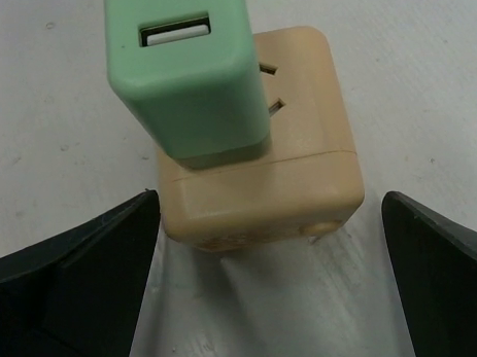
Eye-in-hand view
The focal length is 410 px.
If pixel size alone were used to judge real size, would that method underestimate or overestimate the socket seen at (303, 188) relative to the plug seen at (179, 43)?
Answer: underestimate
Rejecting the object shown lower in the frame, which of the socket or the plug would be chosen?
Answer: the plug
In a camera coordinate system whose z axis points into the scene, would the plug sit at a lower z than the socket?
Answer: yes
If the plug slid into the socket, which way would the socket get knocked from the camera's view, left or right?
Answer: right
